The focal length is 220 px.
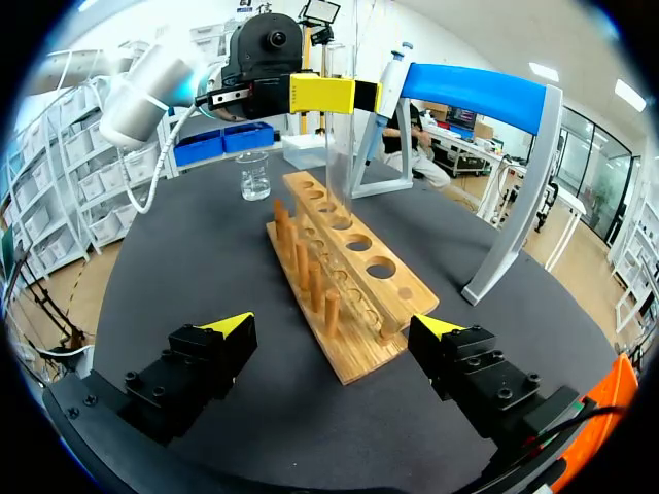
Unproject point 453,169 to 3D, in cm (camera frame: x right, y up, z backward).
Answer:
(173.7, 103.0, -269.1)

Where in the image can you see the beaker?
(252, 175)

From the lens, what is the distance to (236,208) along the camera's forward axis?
0.376m

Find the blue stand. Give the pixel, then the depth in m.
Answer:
(474, 93), 0.179 m

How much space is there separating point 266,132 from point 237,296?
65.55 inches

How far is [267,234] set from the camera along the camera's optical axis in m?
0.315

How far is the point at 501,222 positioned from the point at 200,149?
2.971m

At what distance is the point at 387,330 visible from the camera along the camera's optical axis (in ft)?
0.503

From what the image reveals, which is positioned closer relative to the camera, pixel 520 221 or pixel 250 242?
pixel 520 221

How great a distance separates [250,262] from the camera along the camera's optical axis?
26.7cm

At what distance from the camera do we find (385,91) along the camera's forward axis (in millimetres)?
268

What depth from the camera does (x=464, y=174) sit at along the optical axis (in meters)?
2.923

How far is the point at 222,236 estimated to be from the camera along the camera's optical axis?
1.010 ft

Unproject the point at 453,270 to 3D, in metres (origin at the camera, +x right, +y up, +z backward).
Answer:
(0.163, -0.041, -0.263)

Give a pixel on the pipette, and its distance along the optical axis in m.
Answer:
(390, 81), 0.259 m

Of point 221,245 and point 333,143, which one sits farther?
point 221,245

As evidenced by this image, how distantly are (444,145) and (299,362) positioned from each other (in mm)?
3484

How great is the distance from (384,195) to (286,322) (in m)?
0.324

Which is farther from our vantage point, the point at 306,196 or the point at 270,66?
the point at 306,196

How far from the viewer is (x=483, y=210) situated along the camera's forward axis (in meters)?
1.506

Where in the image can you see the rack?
(344,268)
